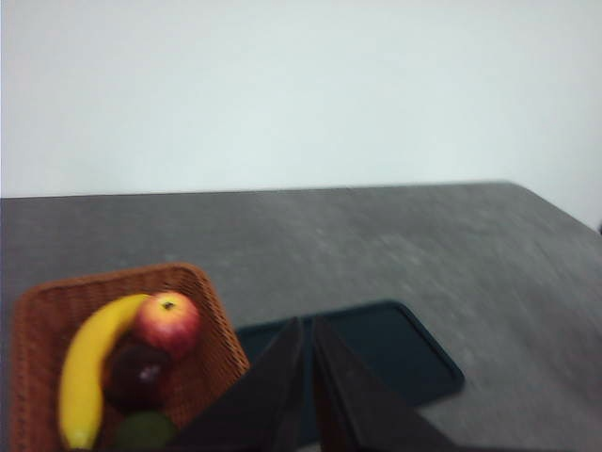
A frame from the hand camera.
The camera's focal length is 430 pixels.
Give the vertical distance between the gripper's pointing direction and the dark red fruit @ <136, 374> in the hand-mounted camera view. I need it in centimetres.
18.9 centimeters down in the wrist view.
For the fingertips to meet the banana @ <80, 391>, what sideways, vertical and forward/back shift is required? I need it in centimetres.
Estimate: 20.3 centimeters to the left, 19.9 centimeters down and 20.0 centimeters forward.
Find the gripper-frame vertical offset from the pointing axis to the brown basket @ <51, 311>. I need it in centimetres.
For the arm to point straight at the brown basket @ <51, 311>, its up/down shift in the gripper frame is 17.6 centimeters down.
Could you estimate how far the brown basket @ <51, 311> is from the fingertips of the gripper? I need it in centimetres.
The brown basket @ <51, 311> is 44.0 centimeters away.
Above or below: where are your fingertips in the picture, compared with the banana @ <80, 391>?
The fingertips appear above the banana @ <80, 391> in the picture.
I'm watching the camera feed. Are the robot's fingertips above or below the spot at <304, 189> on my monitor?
The robot's fingertips appear below the spot at <304, 189> in the picture.
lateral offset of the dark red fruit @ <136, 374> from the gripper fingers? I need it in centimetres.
Estimate: 15.5 centimeters to the left.
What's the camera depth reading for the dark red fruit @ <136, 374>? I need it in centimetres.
The dark red fruit @ <136, 374> sits about 38.7 centimeters away.
